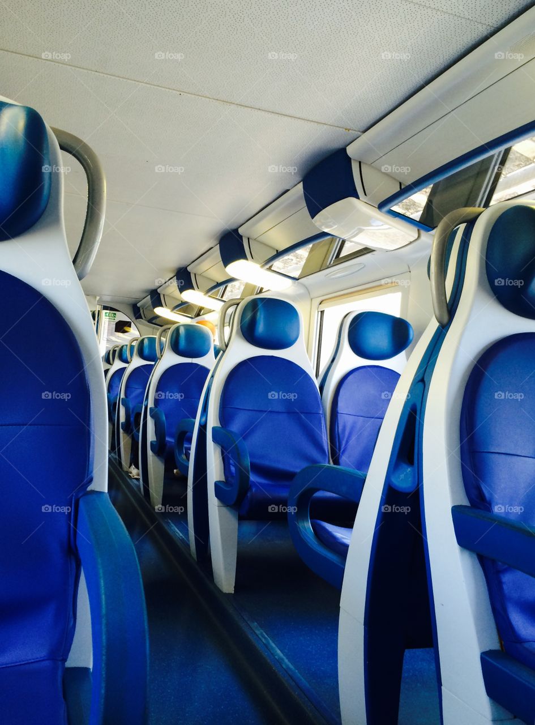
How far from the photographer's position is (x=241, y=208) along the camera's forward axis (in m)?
4.02

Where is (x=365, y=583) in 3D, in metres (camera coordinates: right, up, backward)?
(0.24, -0.55, -1.19)

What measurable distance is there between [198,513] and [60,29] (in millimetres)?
2301

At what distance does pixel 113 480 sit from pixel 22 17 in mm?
3668

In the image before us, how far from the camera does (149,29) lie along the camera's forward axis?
196 cm

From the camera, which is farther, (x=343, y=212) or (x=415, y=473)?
(x=343, y=212)

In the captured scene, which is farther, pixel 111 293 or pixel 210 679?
pixel 111 293

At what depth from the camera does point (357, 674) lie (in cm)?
120

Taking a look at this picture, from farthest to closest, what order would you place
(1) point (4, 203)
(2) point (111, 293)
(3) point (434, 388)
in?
(2) point (111, 293), (3) point (434, 388), (1) point (4, 203)

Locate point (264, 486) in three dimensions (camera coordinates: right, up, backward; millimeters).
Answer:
(-15, -559, -2158)

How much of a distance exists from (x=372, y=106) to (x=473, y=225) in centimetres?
152

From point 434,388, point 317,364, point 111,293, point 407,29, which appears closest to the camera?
point 434,388

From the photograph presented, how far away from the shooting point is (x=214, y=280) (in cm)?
625

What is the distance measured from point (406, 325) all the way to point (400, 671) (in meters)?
1.77

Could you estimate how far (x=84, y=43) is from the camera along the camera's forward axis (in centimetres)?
207

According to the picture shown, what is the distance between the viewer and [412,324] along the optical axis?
135 inches

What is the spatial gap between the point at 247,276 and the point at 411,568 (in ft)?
11.5

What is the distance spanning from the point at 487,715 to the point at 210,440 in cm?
159

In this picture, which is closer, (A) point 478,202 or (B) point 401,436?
(B) point 401,436

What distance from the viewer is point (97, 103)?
2555 mm

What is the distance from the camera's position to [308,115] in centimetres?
251

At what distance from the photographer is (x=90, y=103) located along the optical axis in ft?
8.38

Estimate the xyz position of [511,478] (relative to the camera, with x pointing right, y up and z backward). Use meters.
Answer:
(0.52, -0.25, -1.02)
